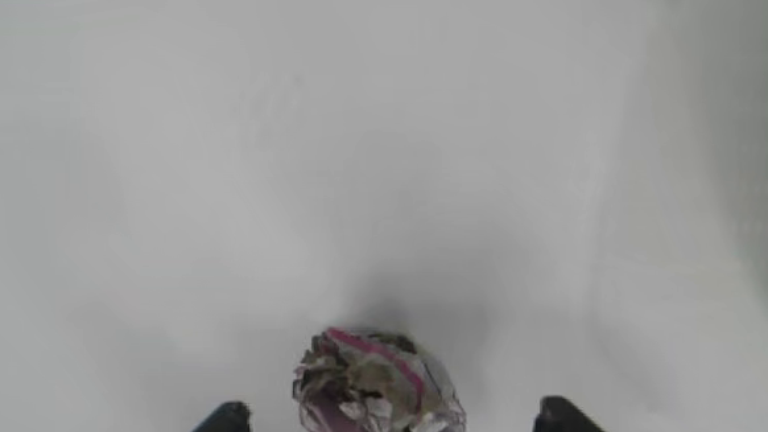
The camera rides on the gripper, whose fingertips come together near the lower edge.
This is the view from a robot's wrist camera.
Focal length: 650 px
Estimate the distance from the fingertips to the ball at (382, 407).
1.3 inches
